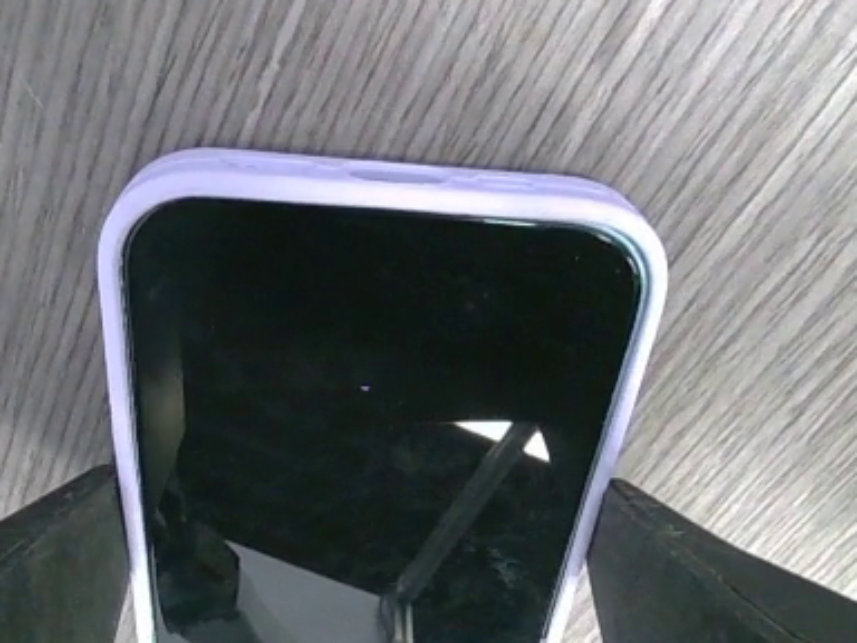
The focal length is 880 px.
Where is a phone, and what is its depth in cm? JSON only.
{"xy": [371, 376], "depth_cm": 12.7}
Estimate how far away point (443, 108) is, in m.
0.114
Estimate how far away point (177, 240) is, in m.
0.113
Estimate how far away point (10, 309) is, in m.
0.131
